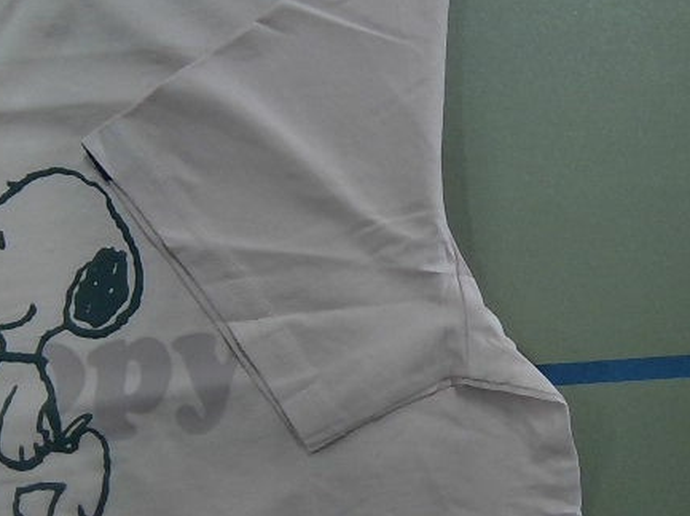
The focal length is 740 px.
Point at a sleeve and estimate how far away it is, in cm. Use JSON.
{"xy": [279, 168], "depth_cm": 33.2}
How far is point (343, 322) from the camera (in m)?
0.326
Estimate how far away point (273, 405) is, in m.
0.322
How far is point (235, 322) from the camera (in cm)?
32.8
